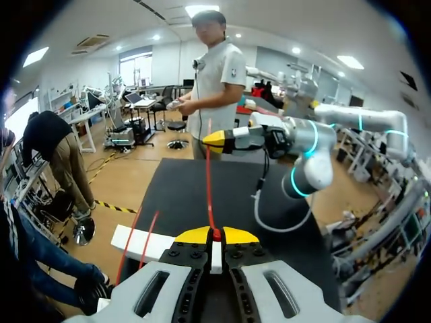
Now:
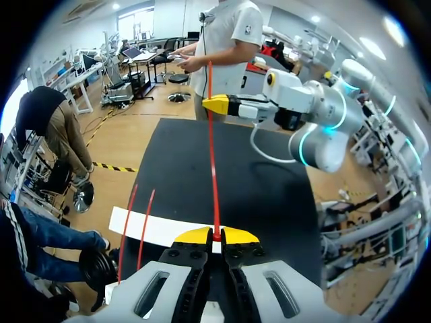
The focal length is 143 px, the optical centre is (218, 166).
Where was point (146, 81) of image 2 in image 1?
[146, 127]
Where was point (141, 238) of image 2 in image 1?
[143, 252]
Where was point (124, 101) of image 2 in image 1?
[126, 145]
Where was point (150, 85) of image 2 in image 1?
[150, 132]
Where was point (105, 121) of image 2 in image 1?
[107, 163]
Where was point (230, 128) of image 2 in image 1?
[227, 164]
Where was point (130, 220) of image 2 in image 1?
[132, 237]
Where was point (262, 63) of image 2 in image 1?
[253, 105]
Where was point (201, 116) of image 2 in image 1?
[199, 157]
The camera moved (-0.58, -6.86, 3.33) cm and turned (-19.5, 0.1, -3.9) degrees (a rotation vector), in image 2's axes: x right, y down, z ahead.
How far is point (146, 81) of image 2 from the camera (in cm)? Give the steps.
Match in image 1: (146, 127)
Lens distortion: too large to triangulate
Estimated depth ~ 215.5 cm
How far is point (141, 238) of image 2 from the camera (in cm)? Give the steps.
Match in image 1: (143, 252)
Lens distortion: too large to triangulate
Estimated depth ~ 24.6 cm
